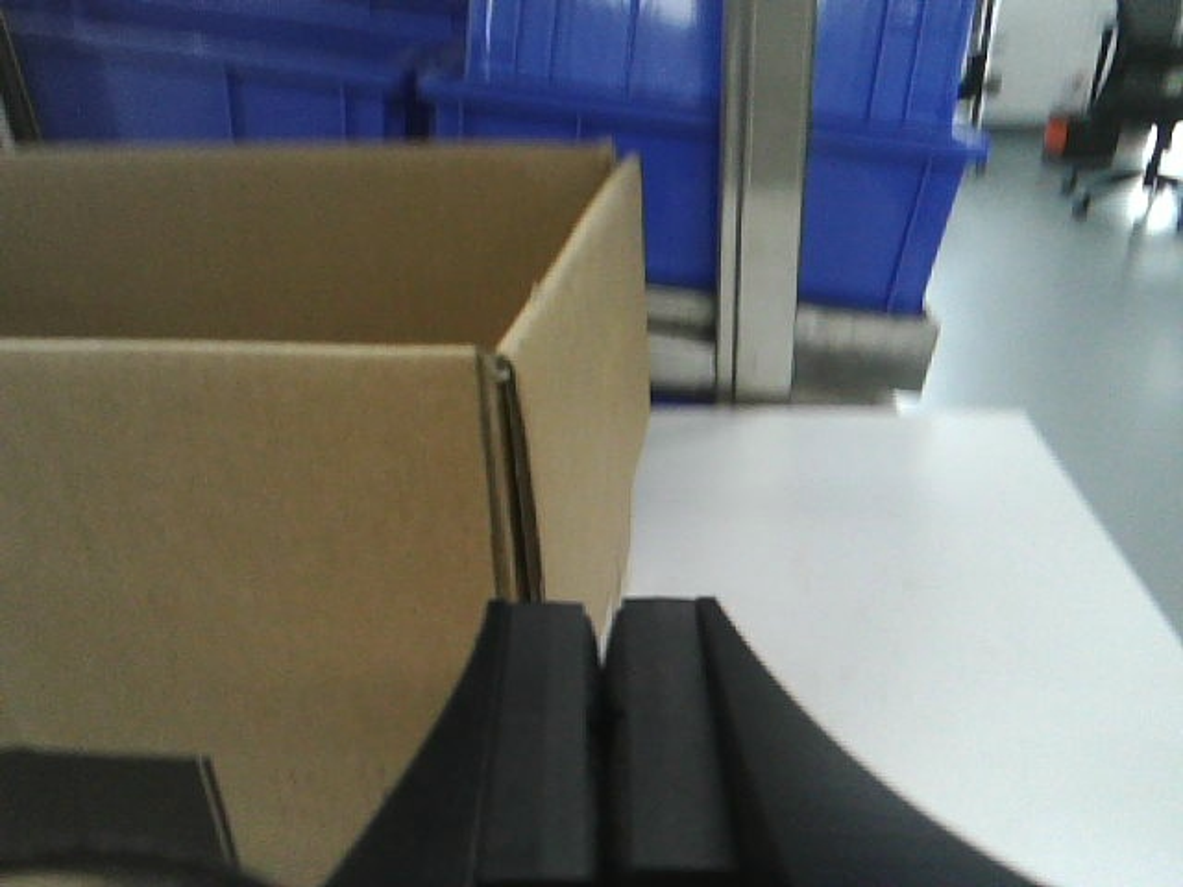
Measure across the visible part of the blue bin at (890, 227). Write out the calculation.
Actual span: about 16.5 cm
Edges: (883, 311), (899, 127)
Span in the image = sqrt((899 - 883)^2 + (311 - 127)^2) = 185 px
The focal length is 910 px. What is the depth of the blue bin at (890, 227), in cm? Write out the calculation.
Distance from the camera = focal length * actual span / span in the image = 910 * 16.5 / 185 = 81.2 cm
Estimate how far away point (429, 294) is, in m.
0.503
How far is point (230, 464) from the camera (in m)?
0.243
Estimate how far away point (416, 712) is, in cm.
27.7
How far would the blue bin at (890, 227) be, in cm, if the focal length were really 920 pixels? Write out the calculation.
Distance from the camera = focal length * actual span / span in the image = 920 * 16.5 / 185 = 82.1 cm
